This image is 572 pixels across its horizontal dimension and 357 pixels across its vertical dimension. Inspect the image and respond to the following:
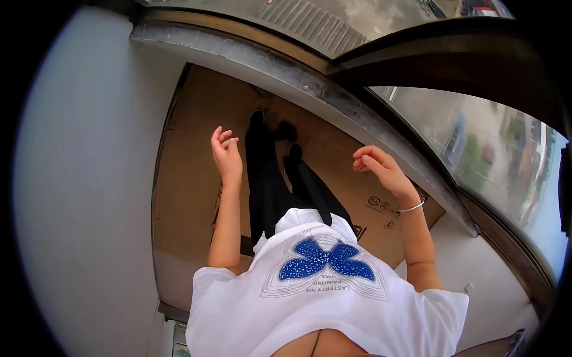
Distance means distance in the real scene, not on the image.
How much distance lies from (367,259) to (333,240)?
0.319 ft

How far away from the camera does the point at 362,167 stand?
1.316 ft

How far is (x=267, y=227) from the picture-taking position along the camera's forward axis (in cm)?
47.5

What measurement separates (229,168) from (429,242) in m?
0.471

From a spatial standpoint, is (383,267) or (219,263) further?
(219,263)

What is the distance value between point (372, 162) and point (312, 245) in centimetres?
19.9

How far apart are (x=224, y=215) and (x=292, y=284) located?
0.216 m

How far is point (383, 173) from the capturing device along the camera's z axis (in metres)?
0.329

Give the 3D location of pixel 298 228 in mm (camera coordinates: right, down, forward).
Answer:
(11, 91, 420)

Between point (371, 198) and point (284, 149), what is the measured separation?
3.080 feet

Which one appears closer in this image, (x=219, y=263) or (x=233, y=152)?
(x=219, y=263)

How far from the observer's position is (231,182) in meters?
0.375

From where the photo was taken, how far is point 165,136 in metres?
1.050

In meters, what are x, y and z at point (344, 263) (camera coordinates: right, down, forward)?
(0.081, 0.117, 0.266)

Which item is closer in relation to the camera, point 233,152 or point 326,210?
point 233,152

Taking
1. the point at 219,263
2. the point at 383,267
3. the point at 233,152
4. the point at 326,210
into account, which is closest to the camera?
the point at 383,267

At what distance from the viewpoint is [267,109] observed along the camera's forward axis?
111.5 cm

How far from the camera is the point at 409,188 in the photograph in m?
0.316

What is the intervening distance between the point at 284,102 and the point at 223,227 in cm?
97.4

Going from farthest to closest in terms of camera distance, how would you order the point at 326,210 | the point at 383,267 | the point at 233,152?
the point at 326,210 → the point at 233,152 → the point at 383,267

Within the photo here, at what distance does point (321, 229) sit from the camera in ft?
1.321

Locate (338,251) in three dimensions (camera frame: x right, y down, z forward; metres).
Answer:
(0.079, 0.110, 0.307)

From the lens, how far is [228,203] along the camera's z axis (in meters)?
0.375
